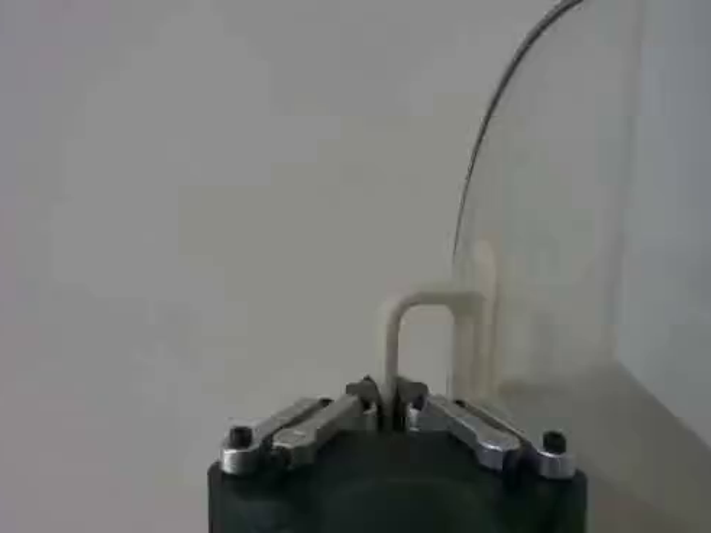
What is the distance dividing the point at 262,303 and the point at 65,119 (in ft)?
1.08

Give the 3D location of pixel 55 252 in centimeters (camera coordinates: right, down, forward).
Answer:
(-36.7, -1.7, 58.9)

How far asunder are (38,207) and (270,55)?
0.34 metres

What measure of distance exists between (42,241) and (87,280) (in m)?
0.07

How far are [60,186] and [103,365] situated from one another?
22.6cm

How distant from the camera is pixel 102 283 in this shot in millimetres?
585

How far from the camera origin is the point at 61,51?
22.25 inches

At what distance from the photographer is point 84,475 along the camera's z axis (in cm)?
61.1

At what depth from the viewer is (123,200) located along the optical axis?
1.885 feet

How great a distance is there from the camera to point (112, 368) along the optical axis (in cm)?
59.3

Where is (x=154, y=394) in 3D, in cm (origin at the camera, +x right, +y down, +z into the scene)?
(-24.8, 15.8, 58.9)

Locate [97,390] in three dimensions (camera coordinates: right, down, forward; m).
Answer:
(-0.322, 0.155, 0.598)

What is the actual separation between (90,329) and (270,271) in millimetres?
243

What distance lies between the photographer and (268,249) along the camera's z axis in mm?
553

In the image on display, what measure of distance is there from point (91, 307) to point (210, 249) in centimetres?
17.1

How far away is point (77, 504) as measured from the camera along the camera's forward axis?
615 millimetres

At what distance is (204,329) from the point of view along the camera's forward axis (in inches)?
22.52

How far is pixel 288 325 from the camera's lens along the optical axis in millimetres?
557
